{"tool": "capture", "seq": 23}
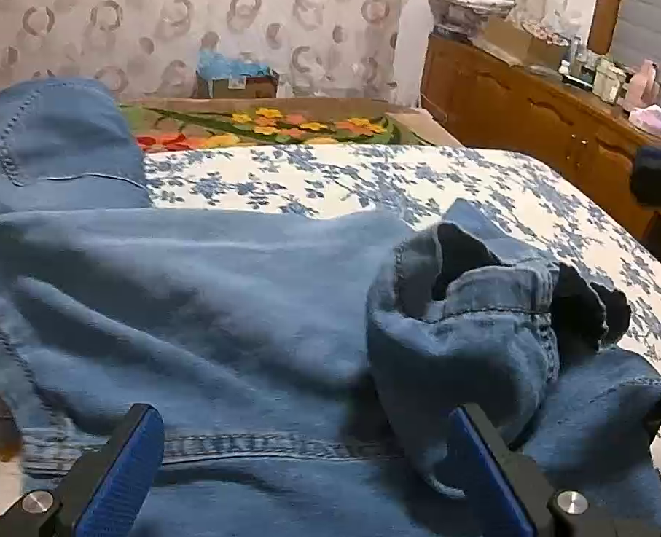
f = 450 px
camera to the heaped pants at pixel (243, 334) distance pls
7.1 in.
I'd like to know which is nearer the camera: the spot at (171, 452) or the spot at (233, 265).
The spot at (171, 452).
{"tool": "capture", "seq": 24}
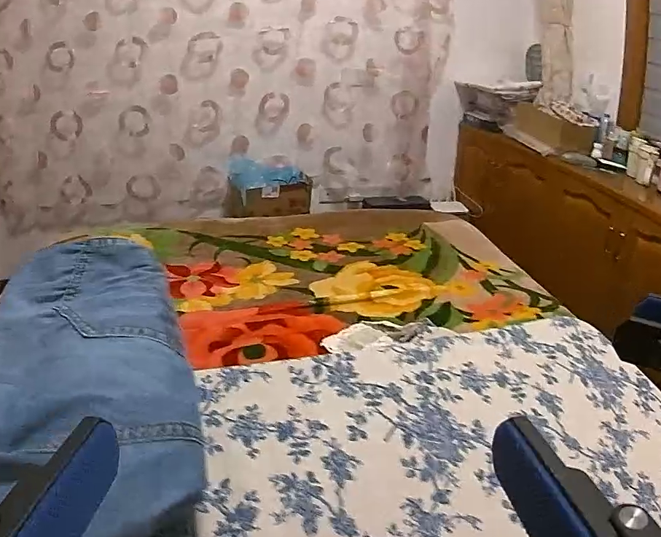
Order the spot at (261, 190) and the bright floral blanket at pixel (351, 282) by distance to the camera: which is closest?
The bright floral blanket at pixel (351, 282).
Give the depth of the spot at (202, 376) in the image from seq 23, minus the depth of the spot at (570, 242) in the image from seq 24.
-55.3 in.
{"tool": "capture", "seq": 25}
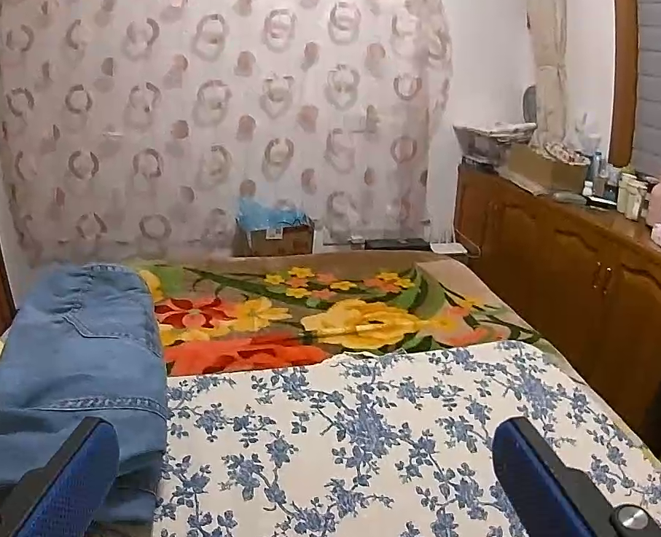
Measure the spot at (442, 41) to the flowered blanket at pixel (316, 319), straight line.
66.1 in.
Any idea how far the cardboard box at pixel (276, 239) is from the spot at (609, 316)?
54.7 in.
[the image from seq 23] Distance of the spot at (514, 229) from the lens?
15.8 in.
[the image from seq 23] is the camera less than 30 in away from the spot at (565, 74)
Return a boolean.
False
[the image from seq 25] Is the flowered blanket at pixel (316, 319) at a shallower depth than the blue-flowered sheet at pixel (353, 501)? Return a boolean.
False
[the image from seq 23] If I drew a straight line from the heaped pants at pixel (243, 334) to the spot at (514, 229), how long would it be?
12.2 in.
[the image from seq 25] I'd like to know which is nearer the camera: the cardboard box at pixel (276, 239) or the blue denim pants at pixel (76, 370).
The blue denim pants.
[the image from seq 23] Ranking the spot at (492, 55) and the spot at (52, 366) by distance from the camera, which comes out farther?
The spot at (492, 55).
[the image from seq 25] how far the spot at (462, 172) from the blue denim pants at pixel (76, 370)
89.0 in.
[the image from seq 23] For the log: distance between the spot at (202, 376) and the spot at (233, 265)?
2.3 in.
